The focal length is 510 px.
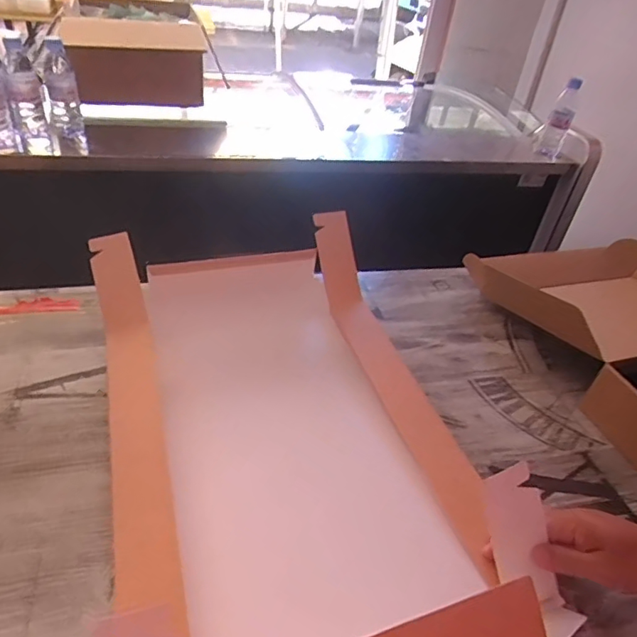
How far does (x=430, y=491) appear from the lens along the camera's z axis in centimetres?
59.1

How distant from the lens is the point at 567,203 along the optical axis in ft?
4.759

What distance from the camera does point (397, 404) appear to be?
675 mm

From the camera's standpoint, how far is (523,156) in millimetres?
1432

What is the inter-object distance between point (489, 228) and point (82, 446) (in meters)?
1.215

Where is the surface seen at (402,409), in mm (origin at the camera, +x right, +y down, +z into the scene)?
(110, 120, 670)

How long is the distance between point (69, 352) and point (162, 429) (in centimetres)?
22.2

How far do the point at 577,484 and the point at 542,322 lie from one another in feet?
0.807

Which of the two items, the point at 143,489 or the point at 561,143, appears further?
the point at 561,143

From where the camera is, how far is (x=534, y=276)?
0.947 m

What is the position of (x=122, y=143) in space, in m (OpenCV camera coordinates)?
(-0.428, -0.383, 1.113)

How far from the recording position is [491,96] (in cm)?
165.6

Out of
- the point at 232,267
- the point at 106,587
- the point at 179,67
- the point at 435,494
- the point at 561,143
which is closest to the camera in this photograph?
the point at 106,587

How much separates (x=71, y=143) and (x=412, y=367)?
0.879 m

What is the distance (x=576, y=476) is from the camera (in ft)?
2.030

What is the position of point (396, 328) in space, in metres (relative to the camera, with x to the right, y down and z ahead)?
(0.124, 0.015, 0.813)

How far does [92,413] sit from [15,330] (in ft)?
0.716

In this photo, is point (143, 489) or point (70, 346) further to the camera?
point (70, 346)

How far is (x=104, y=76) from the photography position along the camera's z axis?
1.249 meters

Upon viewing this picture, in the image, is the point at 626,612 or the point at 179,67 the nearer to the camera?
the point at 626,612

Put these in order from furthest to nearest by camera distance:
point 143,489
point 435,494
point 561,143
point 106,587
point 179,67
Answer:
point 561,143, point 179,67, point 435,494, point 143,489, point 106,587

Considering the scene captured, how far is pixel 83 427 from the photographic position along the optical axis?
23.65 inches

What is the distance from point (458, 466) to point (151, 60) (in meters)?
1.087
